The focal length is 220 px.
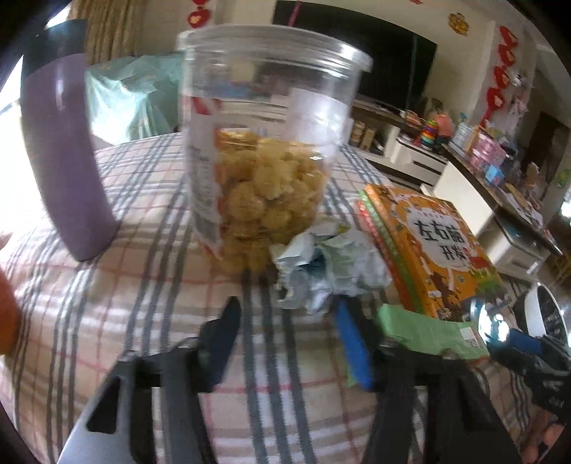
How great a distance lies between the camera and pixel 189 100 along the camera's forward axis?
0.221ft

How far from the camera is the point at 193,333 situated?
0.109m

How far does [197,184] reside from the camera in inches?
3.69

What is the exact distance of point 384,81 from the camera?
3.668 feet

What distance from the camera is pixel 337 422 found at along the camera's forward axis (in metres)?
0.086

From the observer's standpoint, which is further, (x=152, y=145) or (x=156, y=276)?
(x=152, y=145)

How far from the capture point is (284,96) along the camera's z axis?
7.4cm

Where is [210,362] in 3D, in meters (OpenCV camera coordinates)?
(-0.027, 0.040, 0.064)

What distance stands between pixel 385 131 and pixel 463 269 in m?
1.632

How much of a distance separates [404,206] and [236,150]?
0.545 feet

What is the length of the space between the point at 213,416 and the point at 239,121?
0.450 ft

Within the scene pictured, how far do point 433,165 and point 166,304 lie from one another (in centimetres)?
172.8

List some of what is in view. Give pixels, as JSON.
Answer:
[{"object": "crumpled paper", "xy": [321, 264]}]

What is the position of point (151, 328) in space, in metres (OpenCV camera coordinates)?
(-0.081, 0.050, 0.104)

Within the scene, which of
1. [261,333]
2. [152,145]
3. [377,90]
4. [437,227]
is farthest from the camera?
[377,90]

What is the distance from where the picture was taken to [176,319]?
0.112 m

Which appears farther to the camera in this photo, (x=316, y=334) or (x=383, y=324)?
(x=316, y=334)

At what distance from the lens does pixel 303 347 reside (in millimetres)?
115
